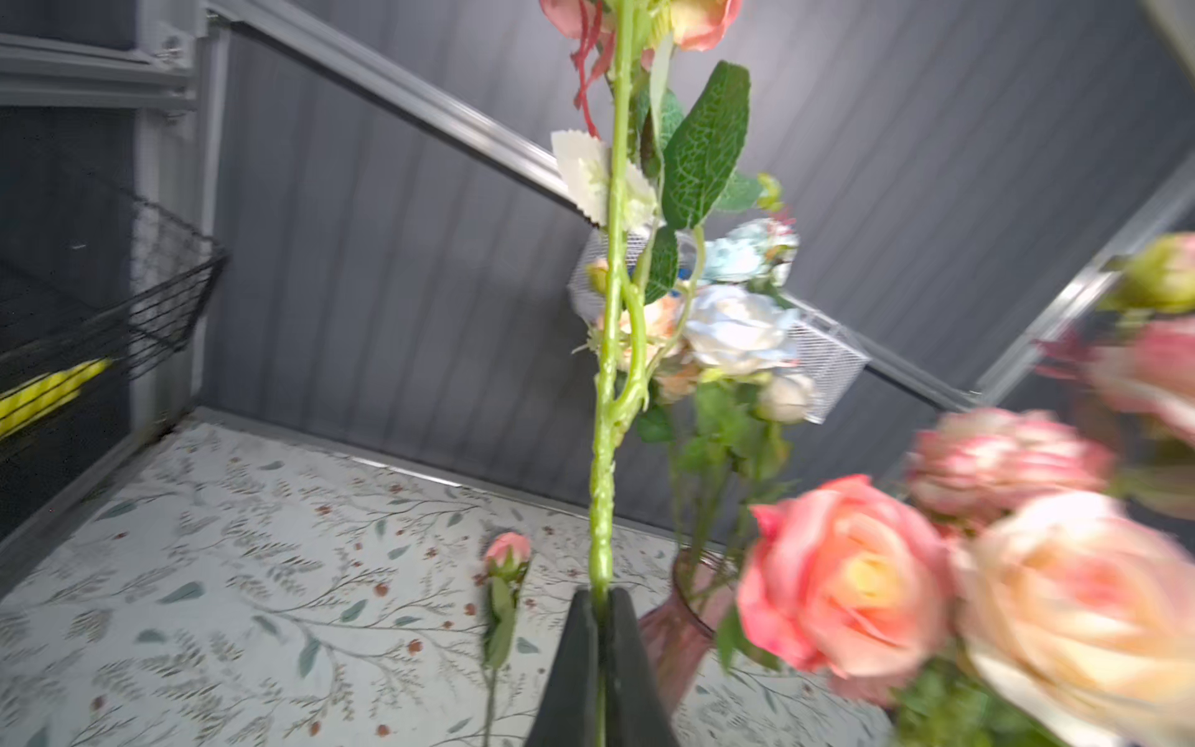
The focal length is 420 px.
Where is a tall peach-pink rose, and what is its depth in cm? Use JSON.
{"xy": [844, 589], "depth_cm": 17.1}
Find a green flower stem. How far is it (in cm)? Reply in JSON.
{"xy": [607, 437], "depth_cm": 10.3}
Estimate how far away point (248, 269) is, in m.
0.515
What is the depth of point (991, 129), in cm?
55.8
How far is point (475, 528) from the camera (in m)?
0.616
